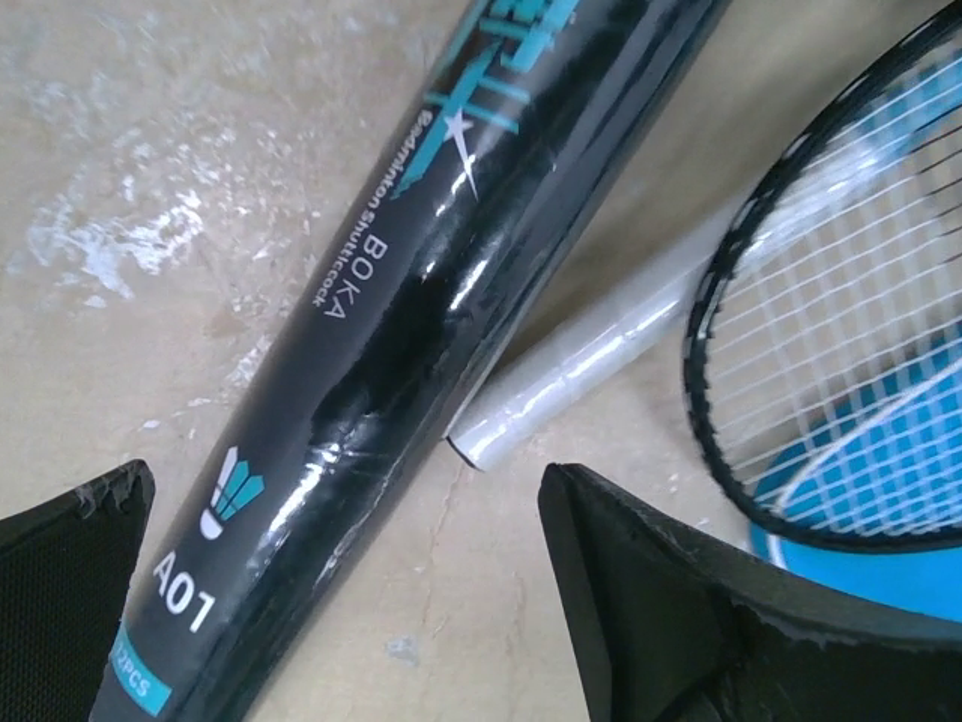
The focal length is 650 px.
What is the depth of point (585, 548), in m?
0.133
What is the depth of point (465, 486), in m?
0.267
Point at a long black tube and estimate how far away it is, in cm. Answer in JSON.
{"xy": [555, 75], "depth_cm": 16.6}
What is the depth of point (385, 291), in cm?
18.4
